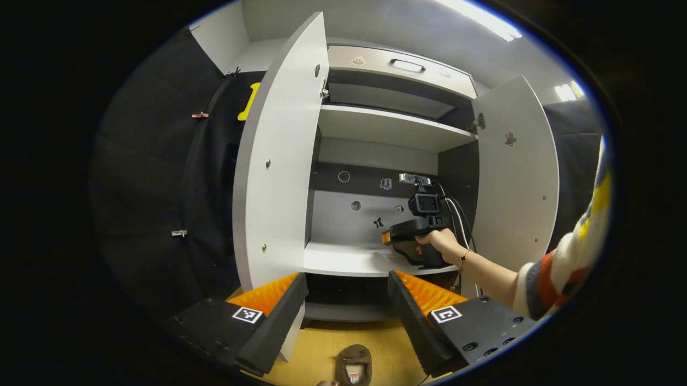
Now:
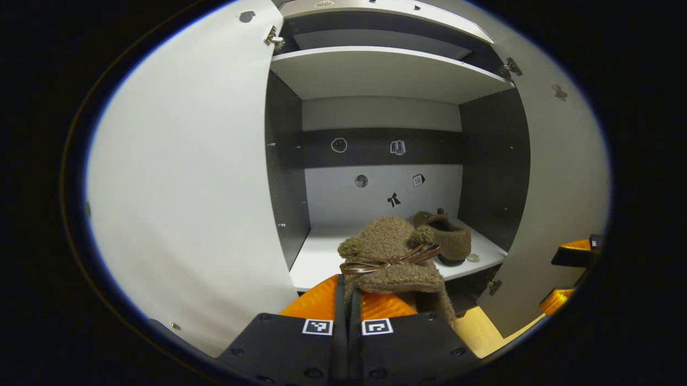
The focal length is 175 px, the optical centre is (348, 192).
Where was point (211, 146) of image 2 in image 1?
[296, 163]
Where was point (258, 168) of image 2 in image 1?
[304, 181]
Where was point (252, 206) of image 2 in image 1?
[299, 202]
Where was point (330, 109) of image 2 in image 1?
[342, 148]
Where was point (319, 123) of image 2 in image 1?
[332, 157]
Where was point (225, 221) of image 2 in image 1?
[291, 204]
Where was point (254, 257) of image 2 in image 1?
[294, 232]
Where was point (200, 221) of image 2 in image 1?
[286, 199]
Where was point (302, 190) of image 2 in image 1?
[311, 206]
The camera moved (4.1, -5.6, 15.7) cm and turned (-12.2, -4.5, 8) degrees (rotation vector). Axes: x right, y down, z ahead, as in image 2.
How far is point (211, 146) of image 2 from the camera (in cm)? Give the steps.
In image 1: (296, 163)
Lens distortion: too large to triangulate
Depth by eye ≈ 11.2 cm
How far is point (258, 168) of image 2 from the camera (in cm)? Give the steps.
In image 1: (304, 181)
Lens distortion: too large to triangulate
Depth by eye ≈ 19.8 cm
